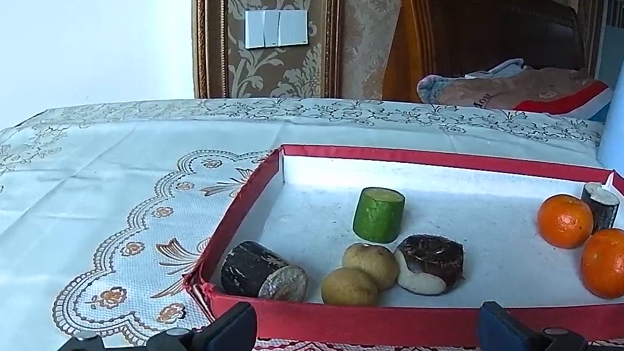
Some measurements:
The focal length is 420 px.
### If the left half of the photo were blacked out, could you still see the part of the wooden headboard @ <484, 25>?
[a] yes
[b] no
[a]

### Going sideways from the right border of the picture to the dark cane stub, would the path cross the dark half-peeled tuber's horizontal position?
[a] no
[b] yes
[b]

### If the arm was aimed at the dark half-peeled tuber but stopped at the dark cane stub, on which side of its target did it miss, left or right?
[a] left
[b] right
[a]

### Ignoring the half of the frame that the part of the wooden headboard @ <484, 25> is in, which half remains to look at, left or right?
[a] right
[b] left
[b]

